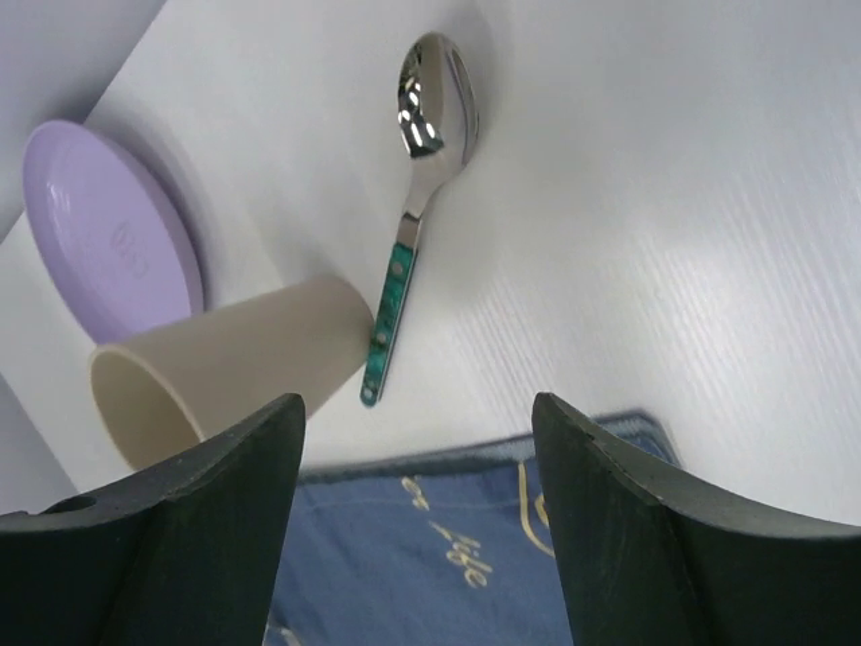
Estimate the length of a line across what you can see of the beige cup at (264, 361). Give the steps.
Actual size ≈ 13.9 cm
Edge pixels: (102, 413), (370, 328)
Apparent size = √((370 - 102)² + (413 - 328)²) = 281 px
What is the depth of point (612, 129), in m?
0.203
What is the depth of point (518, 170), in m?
0.228
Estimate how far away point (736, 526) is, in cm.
6.2
